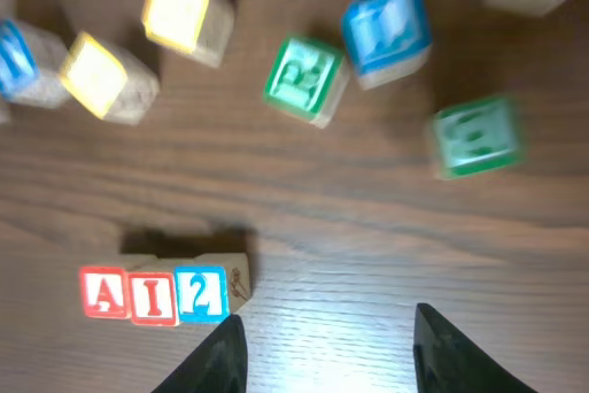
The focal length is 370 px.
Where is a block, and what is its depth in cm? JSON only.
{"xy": [387, 35], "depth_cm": 16.4}
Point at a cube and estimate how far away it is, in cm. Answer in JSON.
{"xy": [109, 81], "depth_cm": 19.4}
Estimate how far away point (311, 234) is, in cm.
21.1
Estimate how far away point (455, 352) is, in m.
0.07
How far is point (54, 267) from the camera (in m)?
0.25
